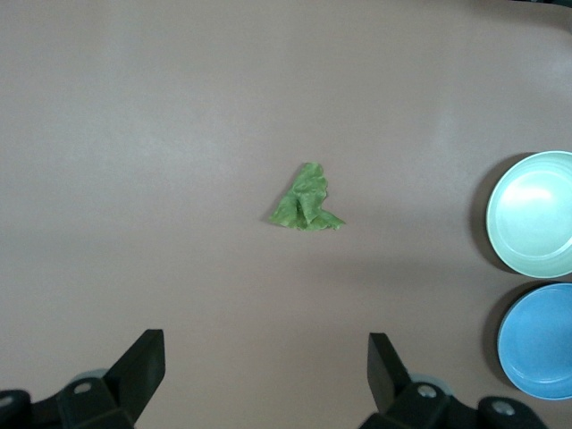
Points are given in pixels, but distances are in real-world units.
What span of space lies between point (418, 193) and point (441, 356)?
0.276 m

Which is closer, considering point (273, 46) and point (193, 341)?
point (273, 46)

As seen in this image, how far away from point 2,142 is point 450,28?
27.85 inches

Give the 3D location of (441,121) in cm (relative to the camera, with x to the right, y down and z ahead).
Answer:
(23.9, -15.0, 53.7)

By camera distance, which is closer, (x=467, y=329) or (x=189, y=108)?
(x=189, y=108)

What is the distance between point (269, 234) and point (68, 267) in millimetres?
325

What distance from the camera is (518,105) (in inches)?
21.12

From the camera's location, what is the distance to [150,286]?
21.79 inches

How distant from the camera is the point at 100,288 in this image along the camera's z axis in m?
0.552

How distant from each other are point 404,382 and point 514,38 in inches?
24.06

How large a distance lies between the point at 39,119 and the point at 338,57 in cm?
46.5

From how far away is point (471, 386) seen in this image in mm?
583

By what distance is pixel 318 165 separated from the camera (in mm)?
532

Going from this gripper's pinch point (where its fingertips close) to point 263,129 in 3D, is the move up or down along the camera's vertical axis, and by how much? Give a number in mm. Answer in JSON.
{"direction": "up", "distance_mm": 199}

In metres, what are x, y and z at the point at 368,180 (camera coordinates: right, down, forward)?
(0.125, -0.059, 0.544)

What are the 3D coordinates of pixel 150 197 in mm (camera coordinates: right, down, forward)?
(-216, -33, 539)

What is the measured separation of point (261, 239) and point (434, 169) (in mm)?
295

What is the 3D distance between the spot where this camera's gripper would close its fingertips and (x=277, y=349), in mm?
433

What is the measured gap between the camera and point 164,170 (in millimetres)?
535

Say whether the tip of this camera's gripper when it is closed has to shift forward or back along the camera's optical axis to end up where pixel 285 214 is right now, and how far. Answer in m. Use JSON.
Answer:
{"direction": "forward", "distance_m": 0.362}

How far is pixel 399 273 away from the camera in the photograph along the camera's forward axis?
0.560 m

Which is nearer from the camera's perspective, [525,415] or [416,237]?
[525,415]

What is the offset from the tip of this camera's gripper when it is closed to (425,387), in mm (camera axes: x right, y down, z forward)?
(52, -10, -59)

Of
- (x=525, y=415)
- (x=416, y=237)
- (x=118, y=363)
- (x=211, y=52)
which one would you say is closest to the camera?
(x=525, y=415)

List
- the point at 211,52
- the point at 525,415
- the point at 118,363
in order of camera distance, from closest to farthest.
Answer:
the point at 525,415 < the point at 118,363 < the point at 211,52

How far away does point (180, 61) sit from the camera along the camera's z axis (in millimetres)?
519

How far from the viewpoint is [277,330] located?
56.5 cm
